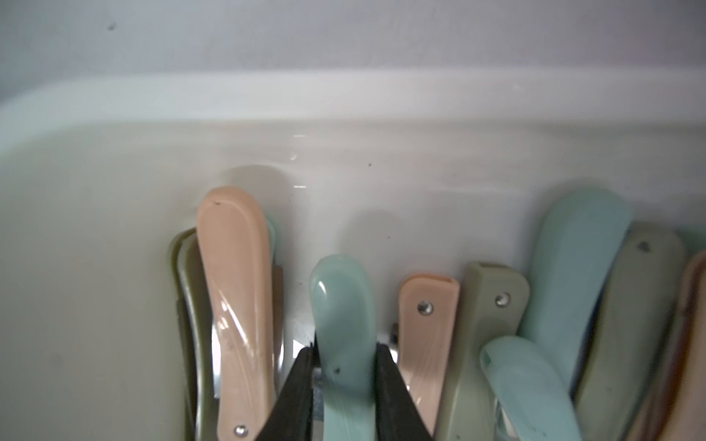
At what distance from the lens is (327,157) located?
9.5 centimetres

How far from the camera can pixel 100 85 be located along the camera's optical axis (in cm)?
9.7

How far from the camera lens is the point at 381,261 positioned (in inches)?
3.98

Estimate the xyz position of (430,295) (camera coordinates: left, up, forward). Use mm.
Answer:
(-33, -26, 94)

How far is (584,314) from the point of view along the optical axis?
0.290ft

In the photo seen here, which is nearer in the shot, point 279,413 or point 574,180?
point 279,413

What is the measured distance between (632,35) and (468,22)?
5.3 centimetres

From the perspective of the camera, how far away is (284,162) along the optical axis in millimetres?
97

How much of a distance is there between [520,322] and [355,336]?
0.211 feet

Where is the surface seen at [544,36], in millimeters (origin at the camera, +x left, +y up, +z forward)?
(-68, 58, 84)

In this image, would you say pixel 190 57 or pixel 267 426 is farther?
pixel 190 57

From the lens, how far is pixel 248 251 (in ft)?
0.281

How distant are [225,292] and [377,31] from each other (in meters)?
0.102

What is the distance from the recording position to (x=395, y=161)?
9.4 centimetres

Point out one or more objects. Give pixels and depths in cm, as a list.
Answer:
- mint-green fruit knife (341, 305): 8.5 cm
- box wall (343, 152): 9.5 cm

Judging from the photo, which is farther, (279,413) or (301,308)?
(301,308)

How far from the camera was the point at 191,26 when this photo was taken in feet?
0.300
